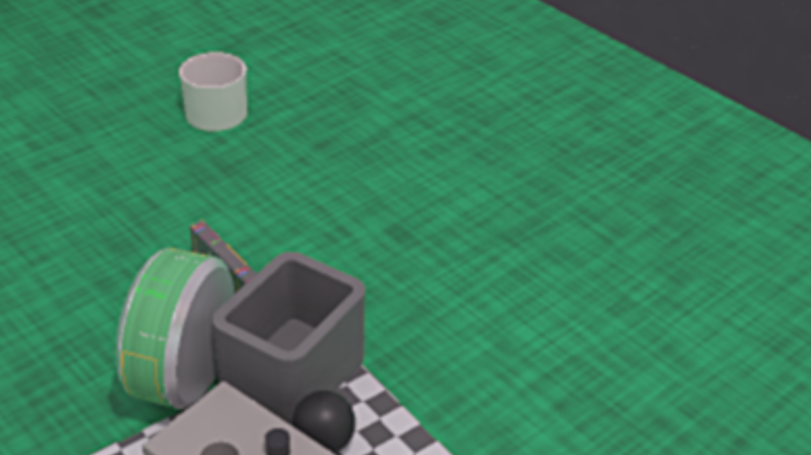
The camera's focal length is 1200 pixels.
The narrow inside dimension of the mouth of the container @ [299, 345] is 0.047 m.
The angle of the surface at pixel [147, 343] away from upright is 32 deg.
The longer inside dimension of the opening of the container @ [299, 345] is 0.062 m.
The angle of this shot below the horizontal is 39 deg.
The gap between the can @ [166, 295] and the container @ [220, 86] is 0.210 m.
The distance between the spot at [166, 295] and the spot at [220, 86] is 0.276 m.
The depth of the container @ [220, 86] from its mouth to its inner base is 0.035 m.
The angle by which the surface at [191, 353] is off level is 90 deg.
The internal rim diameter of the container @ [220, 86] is 0.045 m.
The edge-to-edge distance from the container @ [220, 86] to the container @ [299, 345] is 0.212 m.
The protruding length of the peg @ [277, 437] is 0.011 m.
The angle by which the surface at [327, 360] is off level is 90 deg.
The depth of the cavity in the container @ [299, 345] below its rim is 0.048 m.
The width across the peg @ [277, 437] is 0.013 m.
